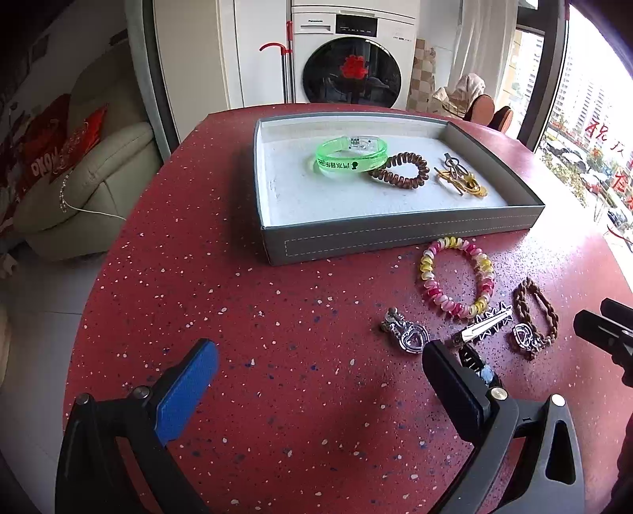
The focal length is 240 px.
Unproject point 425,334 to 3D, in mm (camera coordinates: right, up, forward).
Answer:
(65, -39, 135)

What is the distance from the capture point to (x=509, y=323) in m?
0.139

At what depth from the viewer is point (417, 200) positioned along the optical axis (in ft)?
0.683

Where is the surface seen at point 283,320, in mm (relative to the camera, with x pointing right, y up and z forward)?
(-22, -30, 145)

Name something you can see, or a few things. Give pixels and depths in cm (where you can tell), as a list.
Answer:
- silver heart-shaped charm (407, 334): 13.3 cm
- round red speckled stone table (245, 316): 14.6 cm
- brown spiral coil hair tie (401, 171)

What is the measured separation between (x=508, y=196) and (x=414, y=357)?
248 millimetres

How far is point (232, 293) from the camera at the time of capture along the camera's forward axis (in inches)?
6.15

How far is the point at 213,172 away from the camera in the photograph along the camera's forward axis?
0.252m

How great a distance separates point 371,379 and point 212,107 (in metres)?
1.065

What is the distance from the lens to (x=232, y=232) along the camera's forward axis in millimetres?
190

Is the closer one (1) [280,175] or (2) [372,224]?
(2) [372,224]

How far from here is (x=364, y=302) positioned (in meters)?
0.152

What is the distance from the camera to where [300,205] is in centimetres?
20.2

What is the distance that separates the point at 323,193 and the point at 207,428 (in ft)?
0.663

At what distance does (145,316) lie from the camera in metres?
0.144

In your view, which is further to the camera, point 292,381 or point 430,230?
point 430,230

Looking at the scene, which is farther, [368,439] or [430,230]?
[430,230]

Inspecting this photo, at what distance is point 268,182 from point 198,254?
10.0 cm
